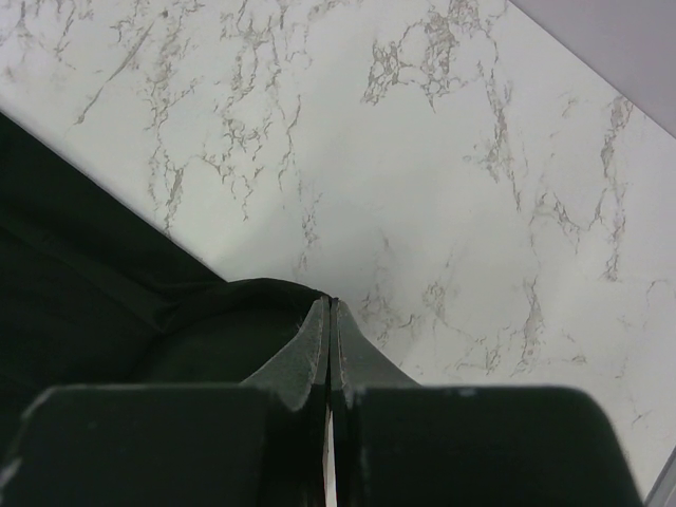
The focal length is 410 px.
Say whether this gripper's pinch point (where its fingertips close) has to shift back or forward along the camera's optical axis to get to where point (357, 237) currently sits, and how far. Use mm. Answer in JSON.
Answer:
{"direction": "forward", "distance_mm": 152}

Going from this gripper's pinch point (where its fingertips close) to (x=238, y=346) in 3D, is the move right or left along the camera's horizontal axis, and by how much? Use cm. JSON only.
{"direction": "left", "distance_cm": 6.4}

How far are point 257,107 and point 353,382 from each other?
0.257m

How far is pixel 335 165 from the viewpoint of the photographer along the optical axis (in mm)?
300

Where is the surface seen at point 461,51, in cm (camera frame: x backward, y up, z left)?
(-31.6, 15.6, -9.6)

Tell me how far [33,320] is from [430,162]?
0.967 ft

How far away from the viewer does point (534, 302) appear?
12.62 inches

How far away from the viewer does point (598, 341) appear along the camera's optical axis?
0.328 metres

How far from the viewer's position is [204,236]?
28.6 centimetres

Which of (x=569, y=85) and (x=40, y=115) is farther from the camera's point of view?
(x=569, y=85)

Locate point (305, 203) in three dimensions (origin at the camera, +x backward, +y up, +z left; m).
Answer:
(-0.296, 0.037, 0.022)

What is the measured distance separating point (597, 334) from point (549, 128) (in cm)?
16.9

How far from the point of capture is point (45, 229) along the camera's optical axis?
0.883 ft

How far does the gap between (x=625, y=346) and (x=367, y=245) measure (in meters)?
0.229

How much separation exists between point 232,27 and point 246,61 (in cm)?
2.6

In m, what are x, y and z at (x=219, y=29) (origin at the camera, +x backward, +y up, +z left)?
(-0.290, 0.160, 0.083)

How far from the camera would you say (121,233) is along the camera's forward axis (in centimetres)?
27.4

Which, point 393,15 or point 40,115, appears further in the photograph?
point 393,15

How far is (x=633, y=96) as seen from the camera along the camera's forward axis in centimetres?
33.3

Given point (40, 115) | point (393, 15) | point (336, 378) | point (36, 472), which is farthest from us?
point (393, 15)

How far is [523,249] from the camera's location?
1.049 ft

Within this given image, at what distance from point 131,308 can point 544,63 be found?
1.180 feet

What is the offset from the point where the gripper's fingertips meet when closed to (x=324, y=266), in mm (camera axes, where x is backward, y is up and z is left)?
(-149, 12, 6)

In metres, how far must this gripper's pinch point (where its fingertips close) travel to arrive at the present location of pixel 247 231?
0.158

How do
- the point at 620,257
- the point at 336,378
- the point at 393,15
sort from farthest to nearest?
the point at 620,257 > the point at 393,15 > the point at 336,378

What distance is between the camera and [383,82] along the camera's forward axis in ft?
1.005
